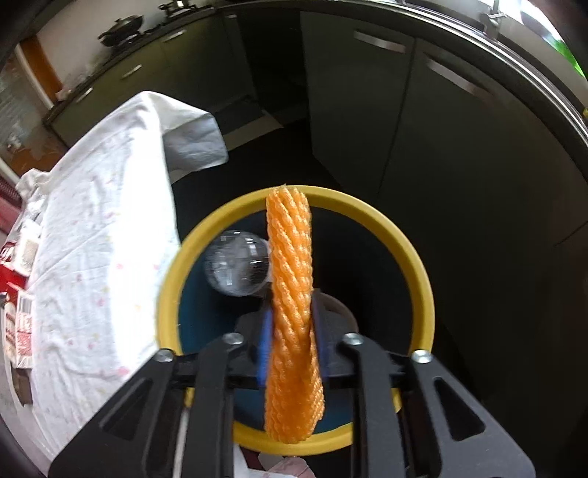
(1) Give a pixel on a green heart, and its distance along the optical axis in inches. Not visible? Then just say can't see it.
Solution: can't see it
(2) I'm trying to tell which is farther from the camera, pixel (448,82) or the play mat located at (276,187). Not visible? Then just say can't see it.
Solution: can't see it
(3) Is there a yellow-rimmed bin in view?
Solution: yes
